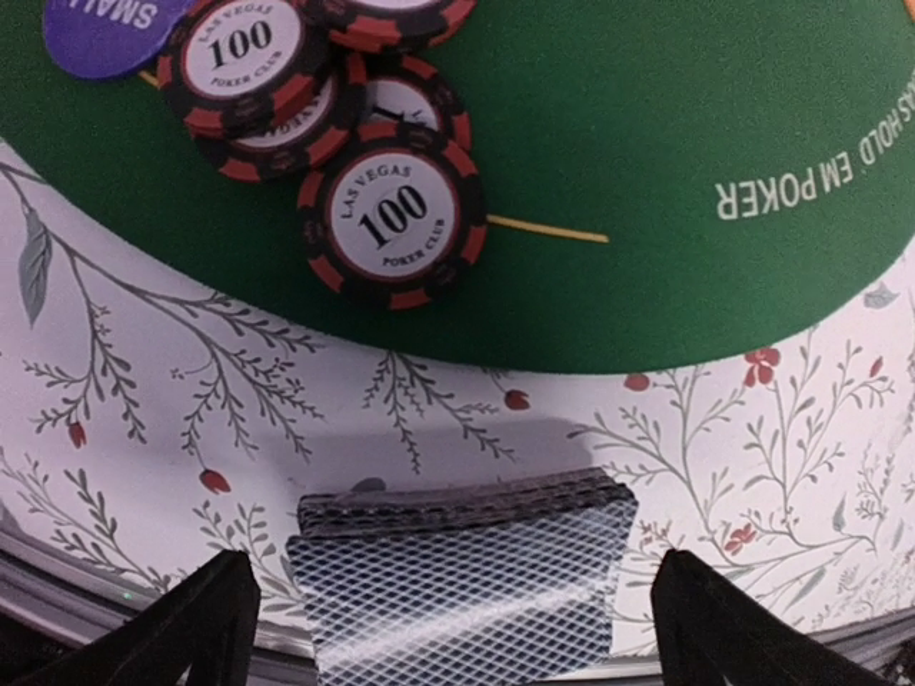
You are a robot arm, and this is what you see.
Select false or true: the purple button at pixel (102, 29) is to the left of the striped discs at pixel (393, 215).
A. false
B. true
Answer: B. true
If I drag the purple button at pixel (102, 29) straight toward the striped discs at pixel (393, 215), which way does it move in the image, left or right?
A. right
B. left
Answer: A. right
